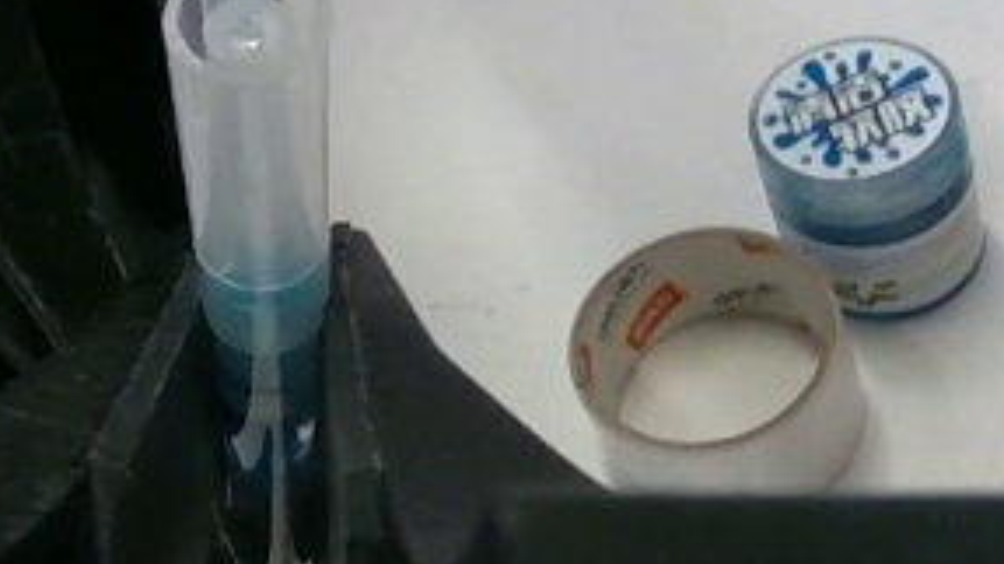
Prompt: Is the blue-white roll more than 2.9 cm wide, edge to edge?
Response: Yes

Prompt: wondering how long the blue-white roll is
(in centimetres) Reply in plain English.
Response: Around 8.9 cm long.

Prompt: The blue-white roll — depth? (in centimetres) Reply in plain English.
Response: It's about 42.5 cm away.

